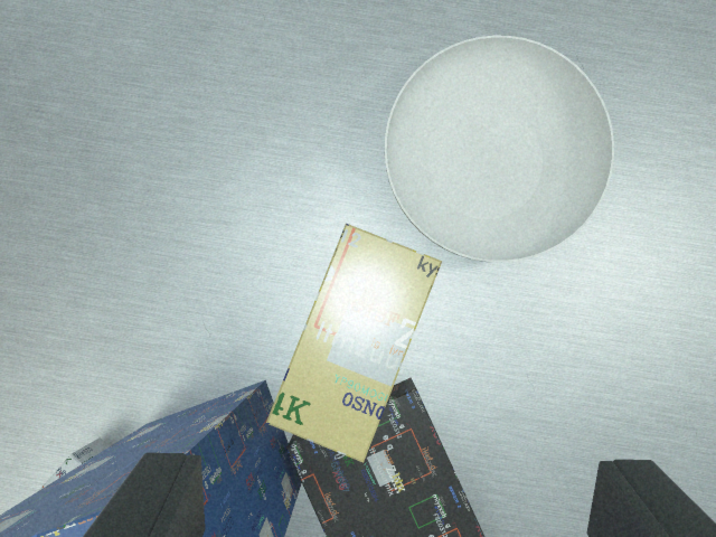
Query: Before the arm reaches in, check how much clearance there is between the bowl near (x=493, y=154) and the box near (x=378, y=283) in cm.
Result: 2.1
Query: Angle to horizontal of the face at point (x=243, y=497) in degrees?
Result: 90
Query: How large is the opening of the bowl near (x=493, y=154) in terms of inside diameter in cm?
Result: 13.4
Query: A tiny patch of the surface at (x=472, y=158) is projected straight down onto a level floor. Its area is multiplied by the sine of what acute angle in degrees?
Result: 90
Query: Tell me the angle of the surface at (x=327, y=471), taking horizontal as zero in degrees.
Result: 0
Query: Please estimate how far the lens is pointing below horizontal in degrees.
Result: 88
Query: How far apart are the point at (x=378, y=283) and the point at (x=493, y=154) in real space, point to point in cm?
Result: 20.0
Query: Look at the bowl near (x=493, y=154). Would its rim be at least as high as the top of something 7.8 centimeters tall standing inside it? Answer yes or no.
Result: no
